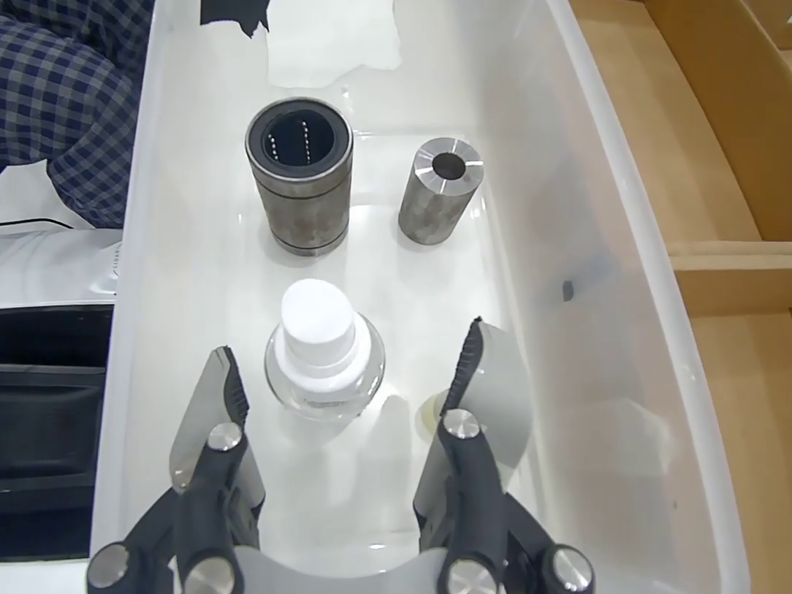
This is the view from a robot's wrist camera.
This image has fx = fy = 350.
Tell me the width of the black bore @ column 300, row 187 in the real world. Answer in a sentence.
To grasp the black bore @ column 300, row 187, the gripper must open about 4.7 cm.

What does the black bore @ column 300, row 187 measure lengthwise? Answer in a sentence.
The true length of the black bore @ column 300, row 187, not its pixel size, is 8.1 cm.

